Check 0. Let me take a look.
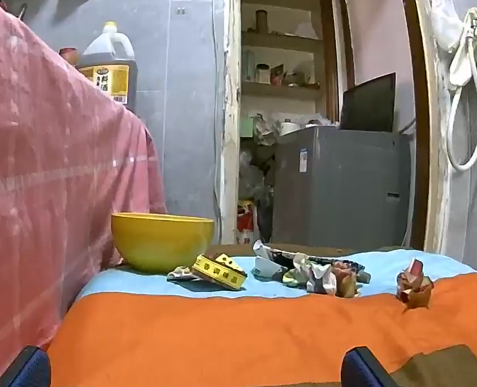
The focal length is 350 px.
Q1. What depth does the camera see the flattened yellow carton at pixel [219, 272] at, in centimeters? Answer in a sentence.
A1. The flattened yellow carton at pixel [219, 272] sits 35.9 cm from the camera.

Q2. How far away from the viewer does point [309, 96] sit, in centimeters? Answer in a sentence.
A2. From the viewpoint of this photo, point [309, 96] is 232.8 cm away.

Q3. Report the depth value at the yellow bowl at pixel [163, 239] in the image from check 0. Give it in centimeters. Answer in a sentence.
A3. The yellow bowl at pixel [163, 239] in the image from check 0 appears at a camera distance of 39.6 cm.

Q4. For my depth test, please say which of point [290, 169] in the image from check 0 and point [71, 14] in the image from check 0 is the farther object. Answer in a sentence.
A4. Between point [290, 169] in the image from check 0 and point [71, 14] in the image from check 0, the object deeper in the scene is point [290, 169] in the image from check 0.

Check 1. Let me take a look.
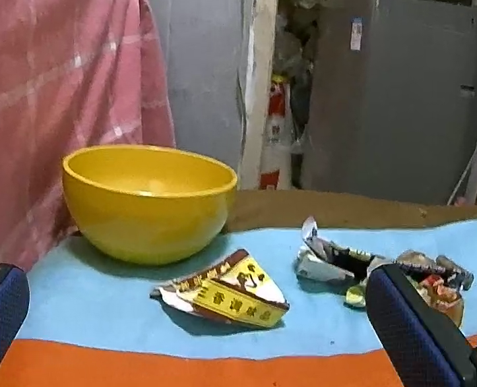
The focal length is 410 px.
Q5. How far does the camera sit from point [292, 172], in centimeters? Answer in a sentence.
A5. In camera coordinates, point [292, 172] has a depth of 179.9 cm.

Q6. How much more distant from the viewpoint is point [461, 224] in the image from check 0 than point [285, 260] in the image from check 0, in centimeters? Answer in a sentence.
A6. Behind point [285, 260] in the image from check 0, at a greater camera distance, sits point [461, 224] in the image from check 0, by 60.5 cm.

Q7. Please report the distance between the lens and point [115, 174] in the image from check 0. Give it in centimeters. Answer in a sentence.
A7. The distance from the camera to point [115, 174] in the image from check 0 is 50.8 cm.

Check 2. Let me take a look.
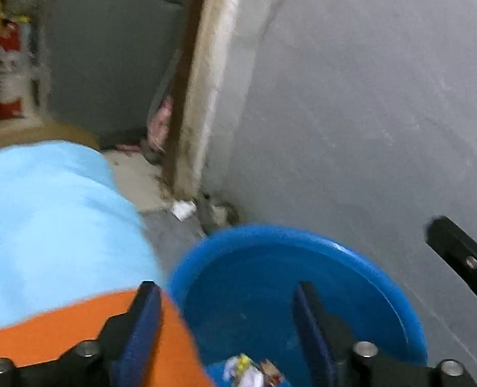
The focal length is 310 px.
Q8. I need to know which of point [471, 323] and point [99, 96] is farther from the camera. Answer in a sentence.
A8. Between point [471, 323] and point [99, 96], the greater distance from the camera belongs to point [99, 96].

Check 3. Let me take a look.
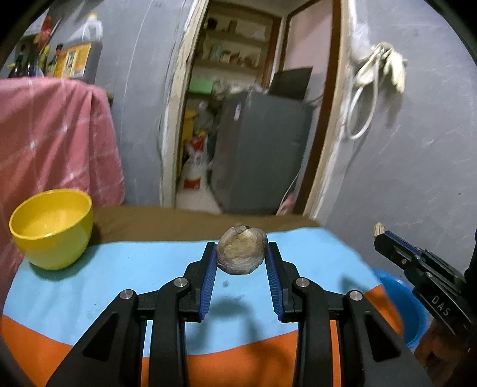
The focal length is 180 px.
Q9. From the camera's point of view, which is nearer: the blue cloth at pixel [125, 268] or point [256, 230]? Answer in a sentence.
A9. From the camera's viewpoint, the closer of the blue cloth at pixel [125, 268] and point [256, 230] is point [256, 230].

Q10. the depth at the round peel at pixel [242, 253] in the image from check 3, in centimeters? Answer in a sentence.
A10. The distance between the lens and the round peel at pixel [242, 253] in the image from check 3 is 10.8 cm.

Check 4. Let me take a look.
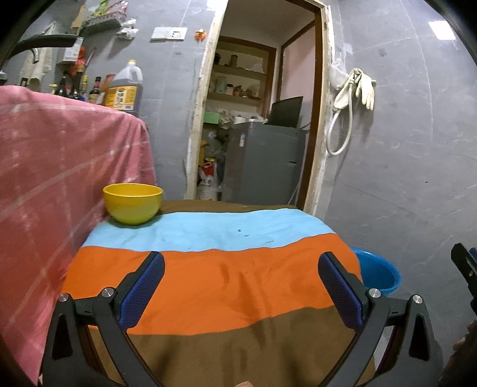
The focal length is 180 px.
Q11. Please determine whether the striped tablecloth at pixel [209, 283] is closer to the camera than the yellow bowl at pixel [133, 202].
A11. yes

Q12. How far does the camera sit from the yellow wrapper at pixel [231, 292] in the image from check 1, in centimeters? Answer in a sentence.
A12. Along the camera's viewing axis, the yellow wrapper at pixel [231, 292] in the image from check 1 is 23.5 cm out.

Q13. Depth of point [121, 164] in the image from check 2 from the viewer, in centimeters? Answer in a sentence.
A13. The camera's distance to point [121, 164] in the image from check 2 comes out to 112.4 cm.

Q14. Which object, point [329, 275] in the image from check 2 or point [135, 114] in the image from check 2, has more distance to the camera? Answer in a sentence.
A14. Of point [329, 275] in the image from check 2 and point [135, 114] in the image from check 2, the one farther from the camera is point [135, 114] in the image from check 2.

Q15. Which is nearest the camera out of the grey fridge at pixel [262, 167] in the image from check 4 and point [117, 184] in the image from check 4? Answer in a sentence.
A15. When the grey fridge at pixel [262, 167] in the image from check 4 and point [117, 184] in the image from check 4 are compared by distance to the camera, the closer is point [117, 184] in the image from check 4.

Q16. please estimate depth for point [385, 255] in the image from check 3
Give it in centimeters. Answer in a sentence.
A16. Point [385, 255] in the image from check 3 is at a depth of 12.3 cm.

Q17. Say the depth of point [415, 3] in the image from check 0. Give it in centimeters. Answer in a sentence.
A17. Along the camera's viewing axis, point [415, 3] in the image from check 0 is 106.4 cm out.

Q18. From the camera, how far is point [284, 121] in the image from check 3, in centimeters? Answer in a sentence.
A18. The camera sees point [284, 121] in the image from check 3 at a depth of 103.6 cm.

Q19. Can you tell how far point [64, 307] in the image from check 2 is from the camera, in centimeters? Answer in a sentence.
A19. The range from the camera to point [64, 307] in the image from check 2 is 11.2 cm.

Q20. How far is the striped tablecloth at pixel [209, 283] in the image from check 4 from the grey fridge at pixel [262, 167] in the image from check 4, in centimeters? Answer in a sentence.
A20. The distance of the striped tablecloth at pixel [209, 283] in the image from check 4 from the grey fridge at pixel [262, 167] in the image from check 4 is about 117.1 cm.

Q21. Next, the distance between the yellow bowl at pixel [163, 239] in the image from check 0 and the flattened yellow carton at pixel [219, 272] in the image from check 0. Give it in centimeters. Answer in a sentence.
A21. The straight-line distance between the yellow bowl at pixel [163, 239] in the image from check 0 and the flattened yellow carton at pixel [219, 272] in the image from check 0 is 8.3 cm.

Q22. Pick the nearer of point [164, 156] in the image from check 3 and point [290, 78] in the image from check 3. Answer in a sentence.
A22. Of point [164, 156] in the image from check 3 and point [290, 78] in the image from check 3, the one in front from the camera's view is point [164, 156] in the image from check 3.

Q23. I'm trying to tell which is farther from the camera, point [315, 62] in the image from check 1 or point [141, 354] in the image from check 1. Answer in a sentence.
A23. Between point [315, 62] in the image from check 1 and point [141, 354] in the image from check 1, the one lying at greater depth is point [315, 62] in the image from check 1.

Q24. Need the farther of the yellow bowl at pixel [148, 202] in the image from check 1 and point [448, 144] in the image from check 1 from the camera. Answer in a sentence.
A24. Looking at the yellow bowl at pixel [148, 202] in the image from check 1 and point [448, 144] in the image from check 1, the one further back is point [448, 144] in the image from check 1.

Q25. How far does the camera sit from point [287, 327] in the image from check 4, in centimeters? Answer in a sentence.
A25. Point [287, 327] in the image from check 4 lies at roughly 15.9 cm from the camera.

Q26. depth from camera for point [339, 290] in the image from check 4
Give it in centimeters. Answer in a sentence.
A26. Along the camera's viewing axis, point [339, 290] in the image from check 4 is 7.5 cm out.

